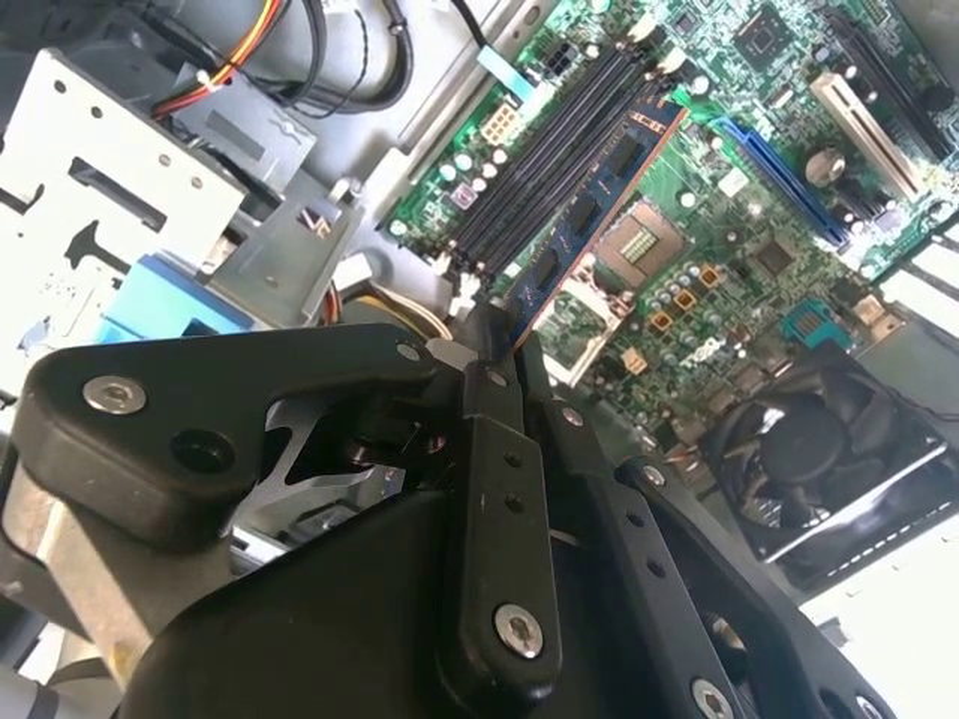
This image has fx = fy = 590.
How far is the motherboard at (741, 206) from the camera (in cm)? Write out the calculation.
True size ≈ 25.2 cm
Edges: (534, 39), (894, 330)
Apparent size = sqrt((894 - 534)^2 + (330 - 39)^2) = 463 px
Distance = focal length * true size / apparent size = 590 * 25.2 / 463 = 32.1 cm
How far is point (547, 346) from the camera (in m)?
0.37
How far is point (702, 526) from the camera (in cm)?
10.3
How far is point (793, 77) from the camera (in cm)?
29.6
